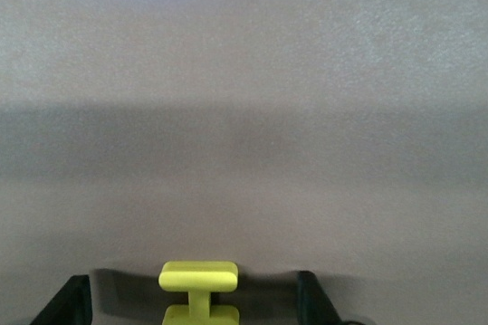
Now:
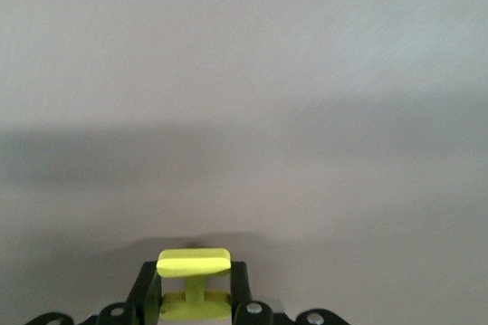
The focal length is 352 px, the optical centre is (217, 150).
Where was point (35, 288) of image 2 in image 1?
[44, 206]
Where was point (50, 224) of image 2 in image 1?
[69, 123]
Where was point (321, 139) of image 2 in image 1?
[448, 33]
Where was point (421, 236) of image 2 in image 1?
out of view
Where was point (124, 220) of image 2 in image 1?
[166, 125]
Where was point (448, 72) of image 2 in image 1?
out of view
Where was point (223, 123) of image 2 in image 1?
[313, 0]
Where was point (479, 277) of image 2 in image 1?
out of view
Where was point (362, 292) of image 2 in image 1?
[474, 253]
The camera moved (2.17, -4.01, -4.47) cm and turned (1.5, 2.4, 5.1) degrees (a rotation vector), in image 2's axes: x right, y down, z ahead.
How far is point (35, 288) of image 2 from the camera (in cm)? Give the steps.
Match in image 1: (44, 206)
Lens distortion: small
Without the rotation = (44, 206) rotated by (-1.5, -2.4, -5.1) degrees = (31, 233)
Parallax in y = 233 - 288 = -55 px
Pixels from centre = 233 - 150 = 83 px
Depth = (focal length · move down - pixels from centre · move ahead) / parallax = (352 · (-4.01) - 83 · (-4.47)) / (-55) = (-1411.52 - (-371.01)) / (-55) = -1040.51 / (-55) = 18.9 cm
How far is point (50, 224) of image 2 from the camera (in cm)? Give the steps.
Match in image 1: (69, 123)
Lens distortion: small
Without the rotation = (69, 123) rotated by (-1.5, -2.4, -5.1) degrees = (50, 146)
Parallax in y = 146 - 224 = -78 px
Pixels from centre = 146 - 150 = -4 px
Depth = (focal length · move down - pixels from centre · move ahead) / parallax = (352 · (-4.01) - (-4) · (-4.47)) / (-78) = (-1411.52 - 17.88) / (-78) = -1429.4 / (-78) = 18.3 cm
